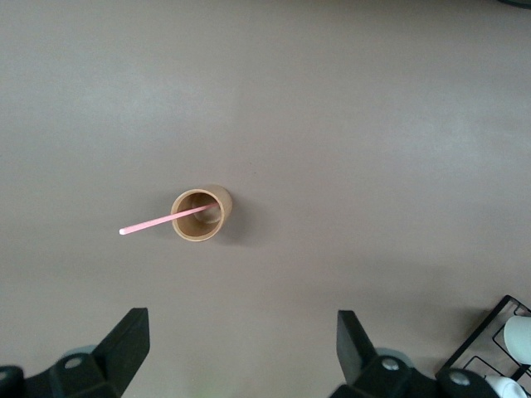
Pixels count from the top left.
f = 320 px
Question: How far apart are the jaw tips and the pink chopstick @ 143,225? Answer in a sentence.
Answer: The distance separating the pink chopstick @ 143,225 from the fingertips is 30.0 cm.

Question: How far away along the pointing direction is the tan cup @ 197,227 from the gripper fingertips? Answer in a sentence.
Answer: The forward distance from the fingertips along the gripper's pointing direction to the tan cup @ 197,227 is 39.9 cm.

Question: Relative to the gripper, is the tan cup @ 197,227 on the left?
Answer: Yes

